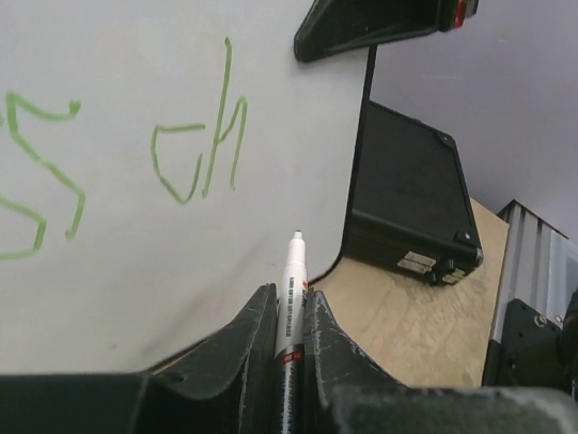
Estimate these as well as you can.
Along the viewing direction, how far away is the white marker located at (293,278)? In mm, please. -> about 144 millimetres
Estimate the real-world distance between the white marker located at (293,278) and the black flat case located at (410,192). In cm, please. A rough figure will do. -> about 31 centimetres
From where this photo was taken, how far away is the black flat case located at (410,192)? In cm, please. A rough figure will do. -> about 42 centimetres
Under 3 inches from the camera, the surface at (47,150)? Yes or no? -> no
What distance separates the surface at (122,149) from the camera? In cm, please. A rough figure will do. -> about 18 centimetres
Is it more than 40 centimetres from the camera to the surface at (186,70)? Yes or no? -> no
